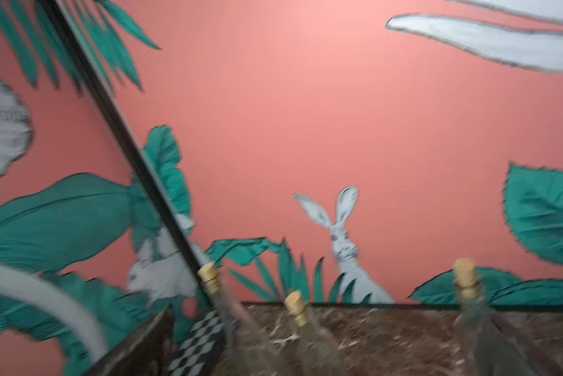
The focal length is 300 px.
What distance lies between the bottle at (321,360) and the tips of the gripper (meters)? roughly 0.372 meters
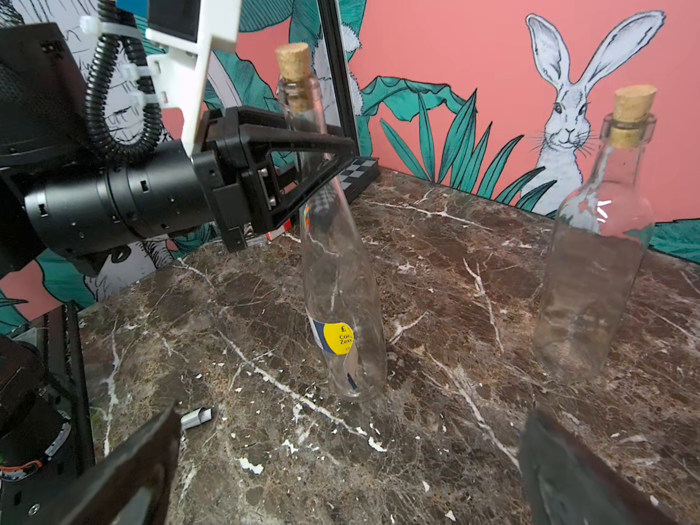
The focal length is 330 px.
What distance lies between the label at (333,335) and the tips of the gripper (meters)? roughly 0.217 meters
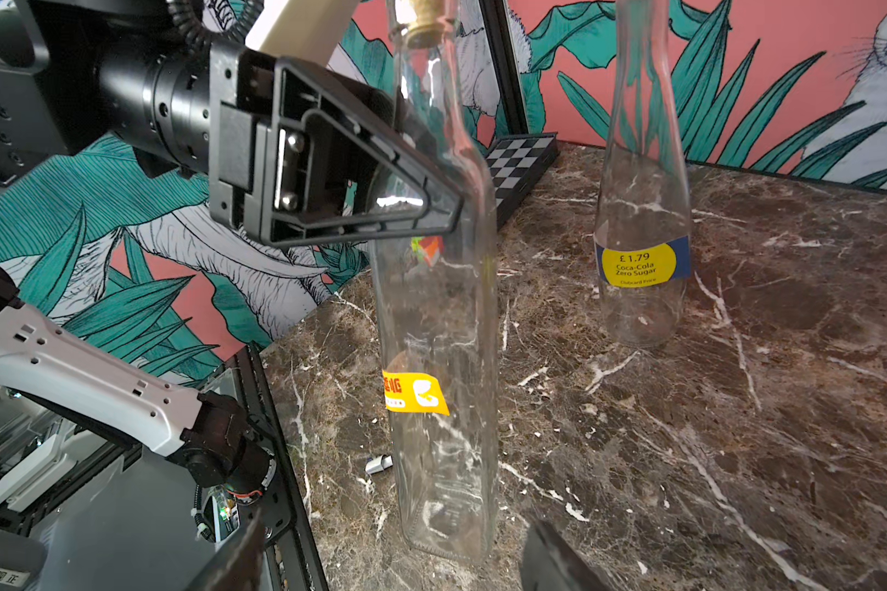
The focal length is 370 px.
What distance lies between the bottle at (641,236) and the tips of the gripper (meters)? roughly 0.326 meters
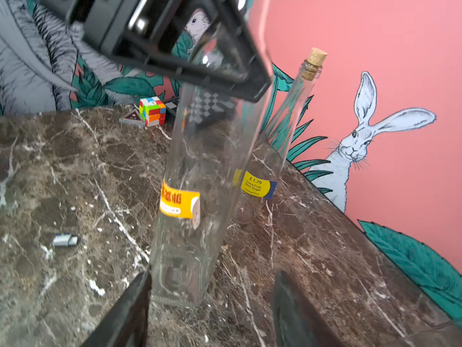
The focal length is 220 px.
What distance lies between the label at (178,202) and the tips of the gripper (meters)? roughly 0.064 meters
